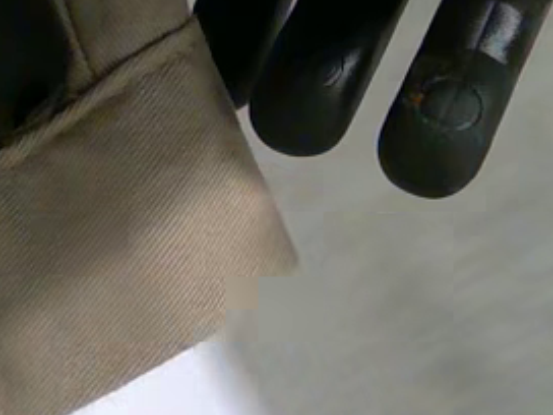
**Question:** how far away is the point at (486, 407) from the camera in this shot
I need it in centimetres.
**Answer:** 58.4 cm

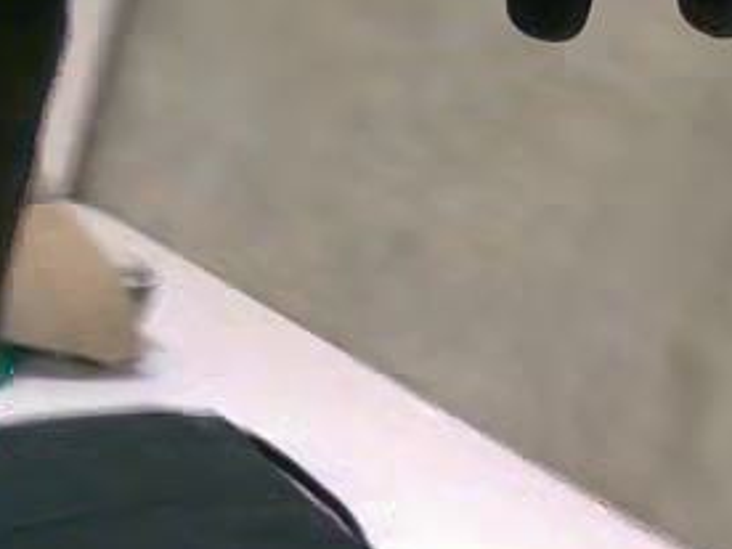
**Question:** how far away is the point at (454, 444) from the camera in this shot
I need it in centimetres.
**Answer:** 70.7 cm

